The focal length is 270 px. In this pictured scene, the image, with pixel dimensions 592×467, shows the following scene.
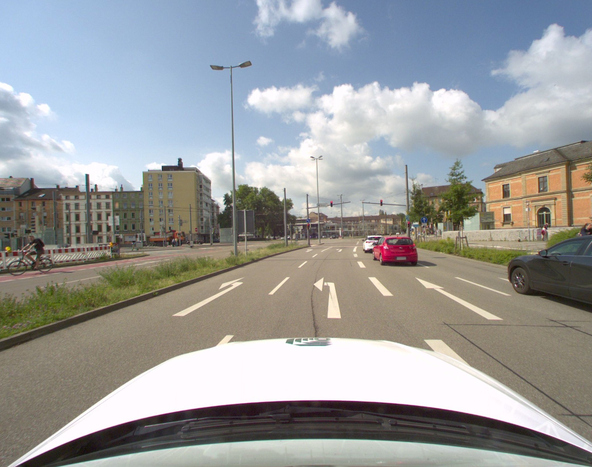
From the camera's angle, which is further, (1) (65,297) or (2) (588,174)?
(2) (588,174)

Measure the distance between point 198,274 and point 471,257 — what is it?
1439cm

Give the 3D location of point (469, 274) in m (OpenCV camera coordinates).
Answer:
(6.44, 1.50, 9.92)

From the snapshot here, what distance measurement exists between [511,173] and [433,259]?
147 ft

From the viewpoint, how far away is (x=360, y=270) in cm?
1131

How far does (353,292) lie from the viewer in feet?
23.3

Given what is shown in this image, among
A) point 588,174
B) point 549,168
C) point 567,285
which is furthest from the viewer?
point 549,168

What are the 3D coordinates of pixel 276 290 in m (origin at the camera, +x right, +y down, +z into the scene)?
(-0.52, 1.54, 7.44)

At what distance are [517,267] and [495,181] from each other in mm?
54048

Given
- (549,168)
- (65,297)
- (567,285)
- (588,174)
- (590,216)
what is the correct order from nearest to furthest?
(567,285) < (65,297) < (588,174) < (590,216) < (549,168)

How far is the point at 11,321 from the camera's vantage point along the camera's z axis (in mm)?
4664

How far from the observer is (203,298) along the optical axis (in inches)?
266

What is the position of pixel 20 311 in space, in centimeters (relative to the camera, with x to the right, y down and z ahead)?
(-556, 156, 572)

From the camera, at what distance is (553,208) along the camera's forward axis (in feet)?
132

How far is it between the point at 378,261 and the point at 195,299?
10746 mm

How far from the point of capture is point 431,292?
274 inches

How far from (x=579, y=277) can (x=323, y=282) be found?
19.2 ft

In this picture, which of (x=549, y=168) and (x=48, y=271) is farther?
(x=549, y=168)

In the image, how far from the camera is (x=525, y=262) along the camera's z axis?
6.58 metres

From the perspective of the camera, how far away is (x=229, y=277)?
10.1 meters

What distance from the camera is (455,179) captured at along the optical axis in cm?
1783

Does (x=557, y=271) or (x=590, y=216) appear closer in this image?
(x=557, y=271)

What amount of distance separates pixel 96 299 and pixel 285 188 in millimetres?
27775
